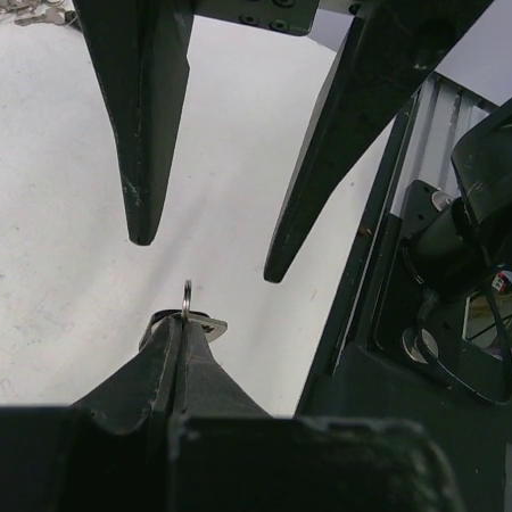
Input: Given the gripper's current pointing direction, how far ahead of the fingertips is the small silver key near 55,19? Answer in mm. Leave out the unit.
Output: 368
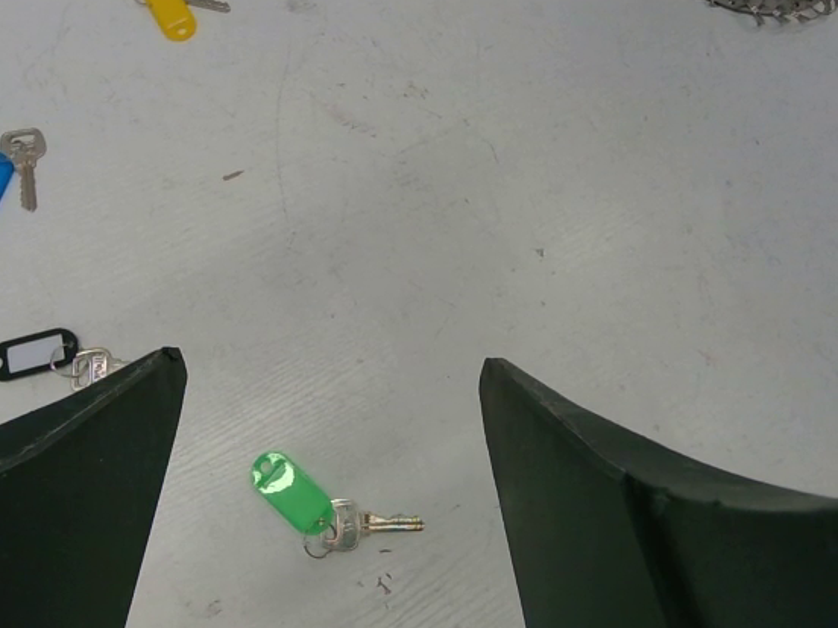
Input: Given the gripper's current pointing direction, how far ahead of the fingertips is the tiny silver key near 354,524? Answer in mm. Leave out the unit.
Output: 21
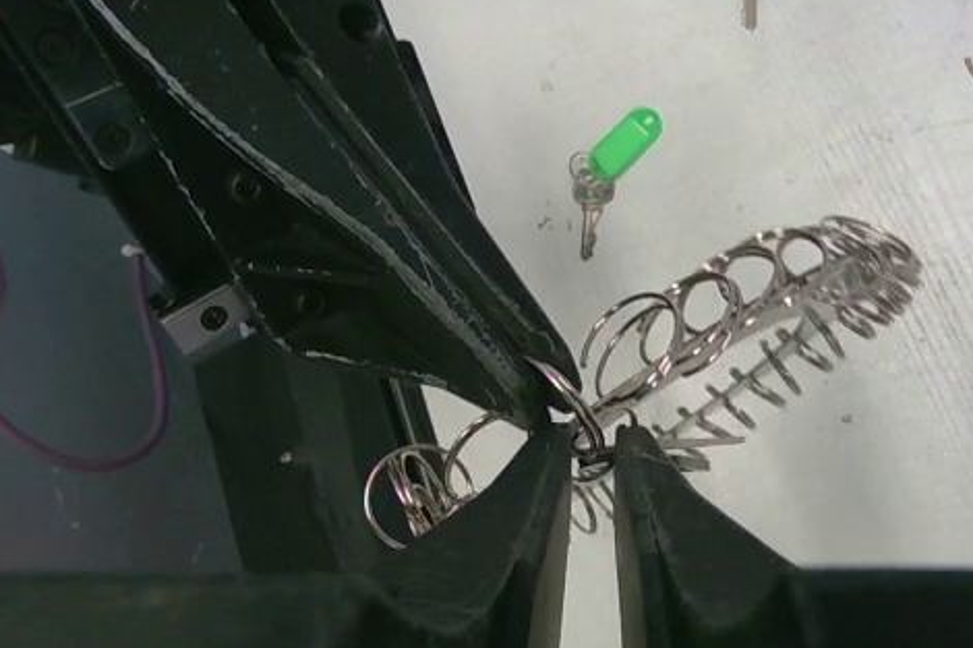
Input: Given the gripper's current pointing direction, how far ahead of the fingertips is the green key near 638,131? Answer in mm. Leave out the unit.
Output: 300
